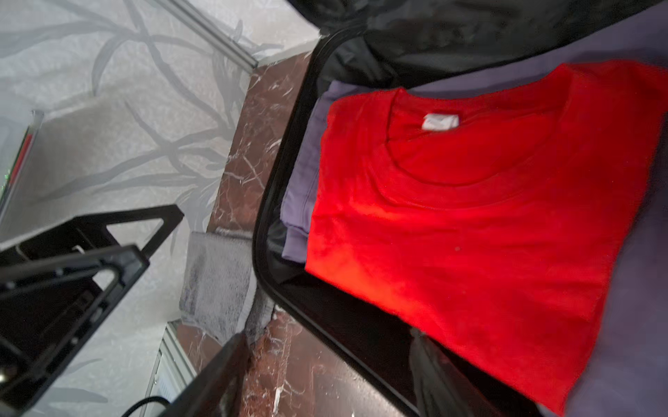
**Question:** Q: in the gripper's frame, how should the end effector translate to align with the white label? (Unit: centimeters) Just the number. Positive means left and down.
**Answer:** (-10.7, -5.7)

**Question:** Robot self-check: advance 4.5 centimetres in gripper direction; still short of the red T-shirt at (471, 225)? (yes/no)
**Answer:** yes

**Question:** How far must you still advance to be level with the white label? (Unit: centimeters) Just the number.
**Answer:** 16.7

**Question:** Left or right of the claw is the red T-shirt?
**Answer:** right

